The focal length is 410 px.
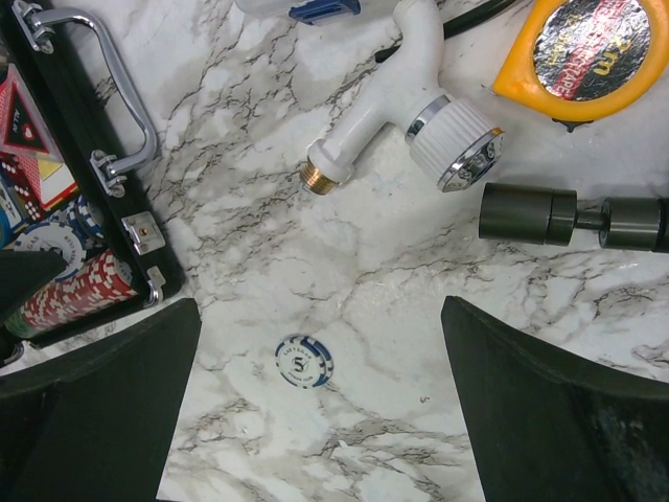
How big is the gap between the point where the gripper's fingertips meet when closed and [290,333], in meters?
0.16

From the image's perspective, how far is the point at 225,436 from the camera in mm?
367

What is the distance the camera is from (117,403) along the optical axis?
0.09 metres

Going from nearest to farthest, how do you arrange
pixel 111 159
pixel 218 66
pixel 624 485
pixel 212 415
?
pixel 624 485, pixel 218 66, pixel 111 159, pixel 212 415

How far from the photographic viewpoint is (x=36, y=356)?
462 millimetres

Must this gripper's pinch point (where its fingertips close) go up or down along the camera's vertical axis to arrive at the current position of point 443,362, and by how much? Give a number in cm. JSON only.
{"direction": "down", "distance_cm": 4.8}

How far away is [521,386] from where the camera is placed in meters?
0.09

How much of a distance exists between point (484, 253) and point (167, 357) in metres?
0.17

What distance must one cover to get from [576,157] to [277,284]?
0.639ft

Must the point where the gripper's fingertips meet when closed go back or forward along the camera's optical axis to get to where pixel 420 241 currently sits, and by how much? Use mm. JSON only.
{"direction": "forward", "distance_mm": 87}

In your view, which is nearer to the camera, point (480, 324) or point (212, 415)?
point (480, 324)

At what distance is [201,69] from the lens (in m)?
0.26

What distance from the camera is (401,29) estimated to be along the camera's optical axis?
0.628 ft

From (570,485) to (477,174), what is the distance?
0.444 feet

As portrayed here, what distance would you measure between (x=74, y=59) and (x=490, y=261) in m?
0.32

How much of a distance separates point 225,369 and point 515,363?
291 mm

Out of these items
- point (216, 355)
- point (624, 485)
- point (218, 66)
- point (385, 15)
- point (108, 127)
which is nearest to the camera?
point (624, 485)

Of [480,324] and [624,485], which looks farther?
[480,324]

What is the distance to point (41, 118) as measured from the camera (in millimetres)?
279

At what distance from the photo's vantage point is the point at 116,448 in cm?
9.3

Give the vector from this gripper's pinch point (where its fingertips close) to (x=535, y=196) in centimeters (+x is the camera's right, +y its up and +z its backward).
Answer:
(9.6, 4.5, -3.5)

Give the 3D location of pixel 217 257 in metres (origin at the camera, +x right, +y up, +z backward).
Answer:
(-0.088, -0.003, -0.304)

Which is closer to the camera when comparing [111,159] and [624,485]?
[624,485]

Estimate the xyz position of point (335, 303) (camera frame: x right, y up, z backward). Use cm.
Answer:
(-0.2, -3.4, -27.4)

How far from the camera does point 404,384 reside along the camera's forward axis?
0.27 m

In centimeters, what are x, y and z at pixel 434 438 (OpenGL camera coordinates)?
(6.5, -12.5, -27.5)

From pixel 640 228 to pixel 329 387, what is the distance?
0.21 metres
